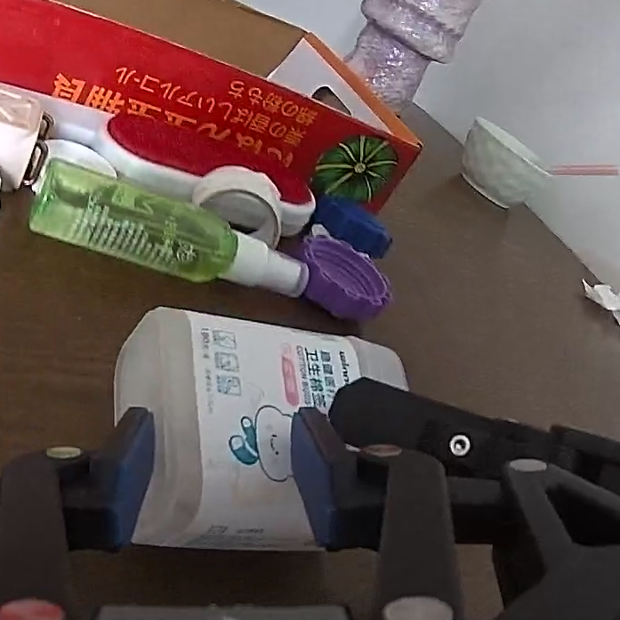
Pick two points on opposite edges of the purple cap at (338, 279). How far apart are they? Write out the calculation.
Actual size ≈ 5.5 cm
Edge pixels: (292, 254), (387, 305)
Size in pixels = √((387 − 292)² + (305 − 254)²) = 108 px
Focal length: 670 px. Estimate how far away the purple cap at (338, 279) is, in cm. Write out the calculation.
Distance = focal length × actual size ÷ size in pixels = 670 × 5.5 ÷ 108 = 34.1 cm
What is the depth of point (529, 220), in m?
0.757
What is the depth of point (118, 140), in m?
0.321
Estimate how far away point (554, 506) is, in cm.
8.6
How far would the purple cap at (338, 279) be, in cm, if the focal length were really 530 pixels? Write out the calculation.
Distance = focal length × actual size ÷ size in pixels = 530 × 5.5 ÷ 108 = 27.0 cm
